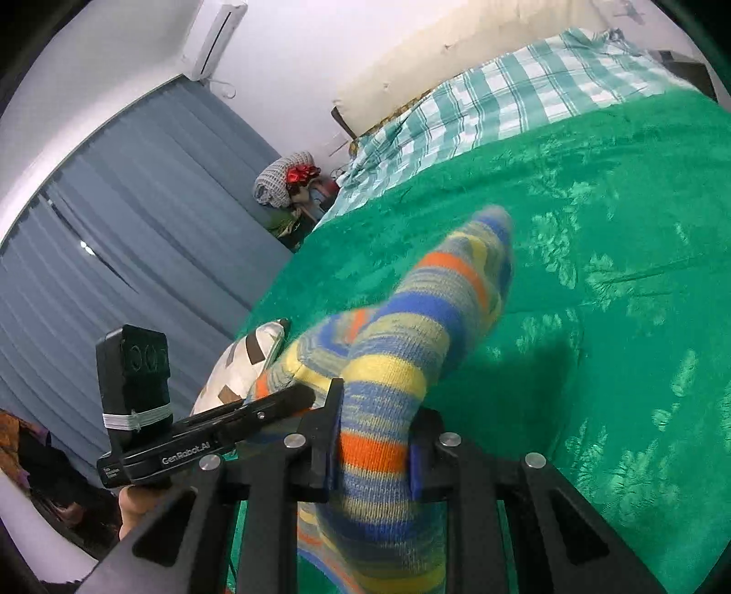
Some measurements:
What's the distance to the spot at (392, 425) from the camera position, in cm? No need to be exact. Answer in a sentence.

I'd estimate 8 cm.

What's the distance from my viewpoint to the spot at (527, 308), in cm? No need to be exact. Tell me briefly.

About 28 cm.

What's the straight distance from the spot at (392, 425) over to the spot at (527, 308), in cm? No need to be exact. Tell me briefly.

27 cm or so.

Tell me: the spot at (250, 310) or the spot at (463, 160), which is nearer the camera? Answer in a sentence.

The spot at (463, 160) is closer.

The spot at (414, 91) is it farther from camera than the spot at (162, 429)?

yes

